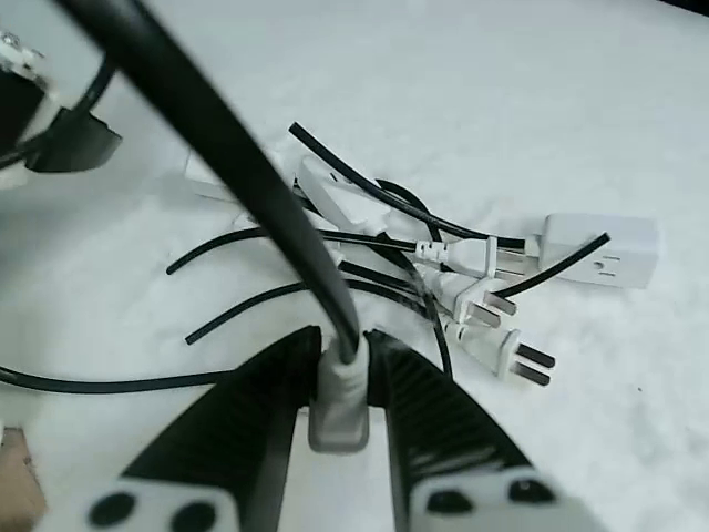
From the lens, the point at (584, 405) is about 0.211 metres away.
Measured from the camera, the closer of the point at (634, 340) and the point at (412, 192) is the point at (634, 340).
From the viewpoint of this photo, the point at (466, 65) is 0.348 metres away.
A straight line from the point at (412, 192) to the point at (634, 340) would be 0.131 metres long.
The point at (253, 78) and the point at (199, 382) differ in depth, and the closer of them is the point at (199, 382).
